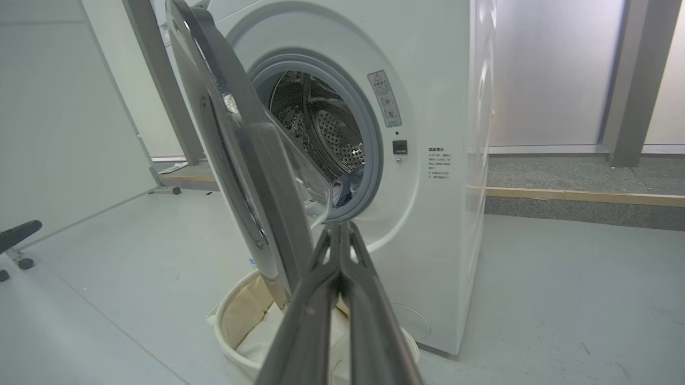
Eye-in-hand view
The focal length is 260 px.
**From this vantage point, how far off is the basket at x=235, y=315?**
The camera is separated from the basket at x=235, y=315 by 59.5 cm.

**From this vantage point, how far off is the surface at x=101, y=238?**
The camera is separated from the surface at x=101, y=238 by 153.4 cm.

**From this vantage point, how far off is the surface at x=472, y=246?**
The camera is separated from the surface at x=472, y=246 by 56.0 cm.

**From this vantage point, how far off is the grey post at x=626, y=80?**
The camera is separated from the grey post at x=626, y=80 by 83.2 cm.

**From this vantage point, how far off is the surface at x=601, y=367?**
The camera is separated from the surface at x=601, y=367 by 49.5 cm.

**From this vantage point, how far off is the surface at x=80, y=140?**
The camera is separated from the surface at x=80, y=140 by 163.8 cm.

